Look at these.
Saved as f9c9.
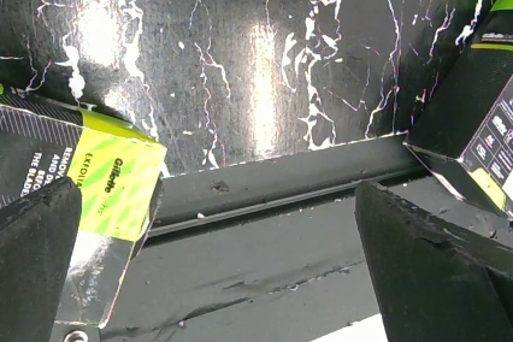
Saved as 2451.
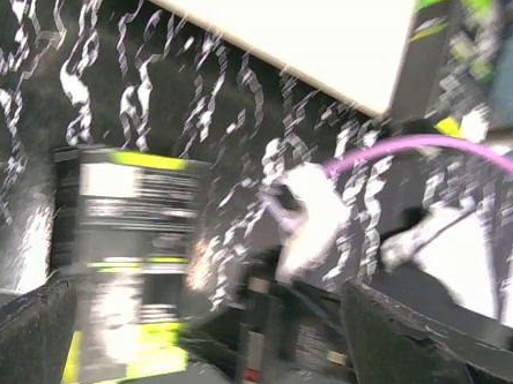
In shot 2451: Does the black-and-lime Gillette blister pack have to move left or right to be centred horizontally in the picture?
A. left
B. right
B. right
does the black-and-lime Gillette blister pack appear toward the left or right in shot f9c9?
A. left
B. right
B. right
